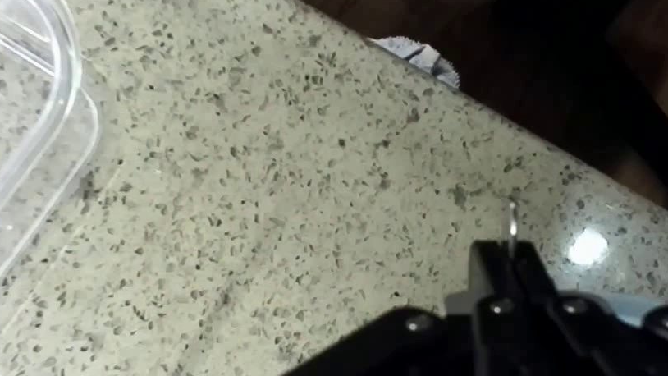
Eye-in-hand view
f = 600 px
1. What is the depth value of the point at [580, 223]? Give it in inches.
It's about 10.3 in away.
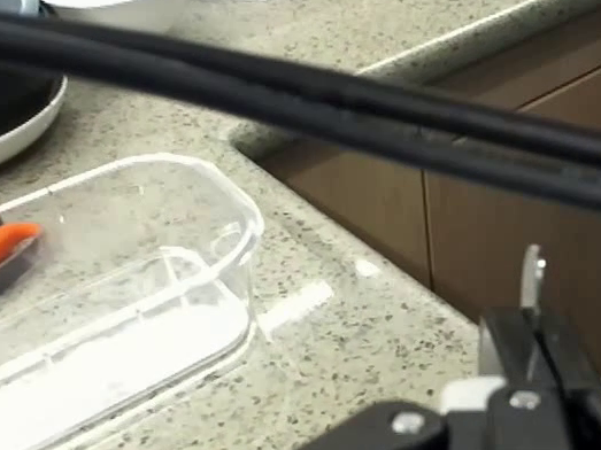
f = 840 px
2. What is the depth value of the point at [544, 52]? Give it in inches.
It's about 30.5 in away.
